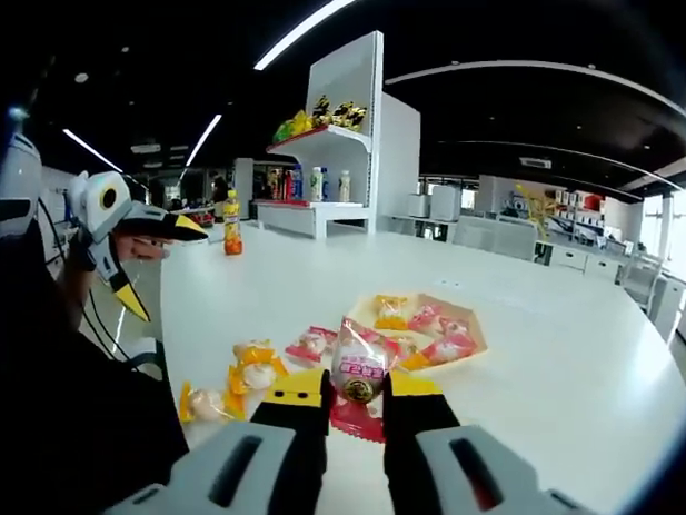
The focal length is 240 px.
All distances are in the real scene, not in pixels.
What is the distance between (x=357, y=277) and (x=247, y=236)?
75.8 cm

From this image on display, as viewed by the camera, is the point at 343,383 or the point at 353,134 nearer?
the point at 343,383

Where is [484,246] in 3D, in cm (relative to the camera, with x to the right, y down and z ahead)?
(69.2, -5.6, 100.3)

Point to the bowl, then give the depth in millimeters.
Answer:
(424,320), 335 millimeters

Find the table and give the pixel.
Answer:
[545,357]

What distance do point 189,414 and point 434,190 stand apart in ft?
8.881

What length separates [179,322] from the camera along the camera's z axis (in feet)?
1.045

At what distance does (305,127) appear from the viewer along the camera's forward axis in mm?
1127

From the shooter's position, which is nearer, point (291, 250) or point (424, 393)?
point (424, 393)

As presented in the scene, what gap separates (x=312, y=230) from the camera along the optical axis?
1.054 meters

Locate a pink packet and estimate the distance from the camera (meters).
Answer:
(309, 344), 0.271 meters

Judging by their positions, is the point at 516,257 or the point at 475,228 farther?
the point at 475,228

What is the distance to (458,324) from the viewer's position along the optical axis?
299mm

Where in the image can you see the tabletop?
[568, 357]

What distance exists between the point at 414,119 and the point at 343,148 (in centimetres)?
273.6

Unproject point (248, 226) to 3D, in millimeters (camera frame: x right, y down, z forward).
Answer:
(-636, -208, 1477)

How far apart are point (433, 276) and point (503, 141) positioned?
5043 mm

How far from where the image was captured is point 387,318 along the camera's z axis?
343 millimetres

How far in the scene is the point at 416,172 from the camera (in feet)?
11.165

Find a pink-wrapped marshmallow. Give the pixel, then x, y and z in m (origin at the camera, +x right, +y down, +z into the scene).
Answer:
(358, 368), at (0.007, 0.051, 0.100)

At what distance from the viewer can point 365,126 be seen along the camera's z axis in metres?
1.138

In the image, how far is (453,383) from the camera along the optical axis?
0.735ft
